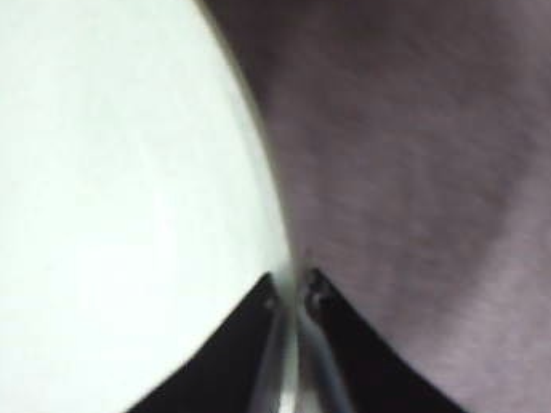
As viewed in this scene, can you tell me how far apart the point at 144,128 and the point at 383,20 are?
74mm

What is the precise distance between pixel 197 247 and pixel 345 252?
0.057 meters

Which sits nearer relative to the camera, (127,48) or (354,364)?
(354,364)

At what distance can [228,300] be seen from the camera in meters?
0.161

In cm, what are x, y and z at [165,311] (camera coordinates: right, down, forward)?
(-2.5, 2.4, 17.0)

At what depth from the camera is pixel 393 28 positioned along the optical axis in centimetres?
19.1

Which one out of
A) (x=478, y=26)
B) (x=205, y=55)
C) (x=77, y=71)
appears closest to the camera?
(x=205, y=55)

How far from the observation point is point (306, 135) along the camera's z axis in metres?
0.204

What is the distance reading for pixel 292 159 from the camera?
8.14 inches

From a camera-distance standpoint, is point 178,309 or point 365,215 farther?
point 365,215

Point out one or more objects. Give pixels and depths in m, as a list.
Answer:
- plate (8,138): 0.175 m

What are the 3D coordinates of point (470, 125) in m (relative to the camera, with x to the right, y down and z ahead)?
(0.051, -0.021, 0.187)

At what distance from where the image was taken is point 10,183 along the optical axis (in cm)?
17.9

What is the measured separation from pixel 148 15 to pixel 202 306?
65 millimetres

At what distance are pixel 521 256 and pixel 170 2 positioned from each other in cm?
11.0

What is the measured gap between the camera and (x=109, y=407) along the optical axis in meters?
0.183

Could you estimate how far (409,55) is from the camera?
0.624 feet

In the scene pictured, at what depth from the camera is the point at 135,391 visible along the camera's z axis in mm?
179
